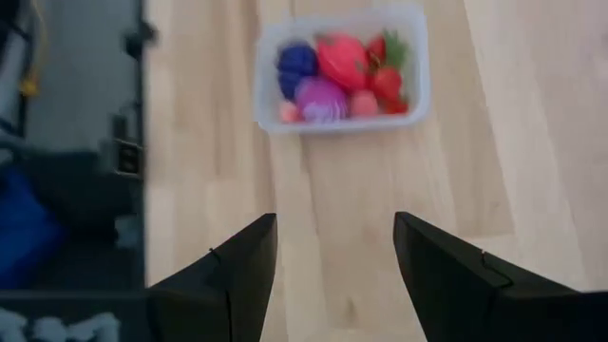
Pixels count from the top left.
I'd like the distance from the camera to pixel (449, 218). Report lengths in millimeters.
299mm.
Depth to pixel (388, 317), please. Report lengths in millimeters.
304mm.
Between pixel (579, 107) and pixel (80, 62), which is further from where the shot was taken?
Pixel (80, 62).
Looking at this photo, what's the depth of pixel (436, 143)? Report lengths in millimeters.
312mm.
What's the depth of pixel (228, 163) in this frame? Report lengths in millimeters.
379mm.
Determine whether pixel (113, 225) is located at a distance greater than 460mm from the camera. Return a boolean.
True
